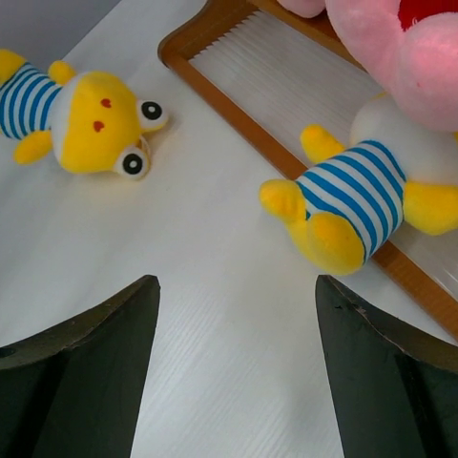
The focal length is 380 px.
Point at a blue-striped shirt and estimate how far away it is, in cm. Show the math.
Pixel: (20, 104)
Edge pixels: (0, 128), (53, 81)
Apparent size = √((53 - 0)² + (128 - 81)²) = 71 px
True size ≈ 8.1 cm
Depth = focal length · true size / apparent size = 380 · 8.1 / 71 = 43.4 cm
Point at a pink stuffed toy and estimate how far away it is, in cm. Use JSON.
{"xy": [450, 59], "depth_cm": 11.7}
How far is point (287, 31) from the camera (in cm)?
47.5
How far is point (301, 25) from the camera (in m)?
0.241
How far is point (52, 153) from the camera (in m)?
0.498
